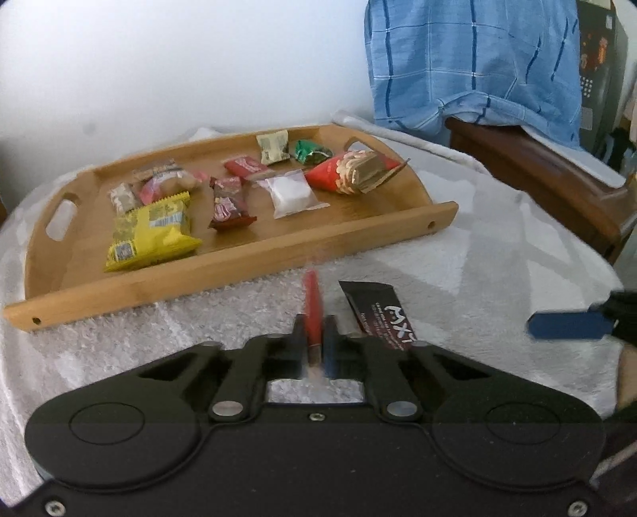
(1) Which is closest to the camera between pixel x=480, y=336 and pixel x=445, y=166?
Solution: pixel x=480, y=336
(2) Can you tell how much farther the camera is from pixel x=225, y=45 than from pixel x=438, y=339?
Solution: 10.5 inches
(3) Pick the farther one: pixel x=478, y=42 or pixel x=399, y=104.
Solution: pixel x=399, y=104
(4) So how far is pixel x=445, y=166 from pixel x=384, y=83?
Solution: 9.9 inches
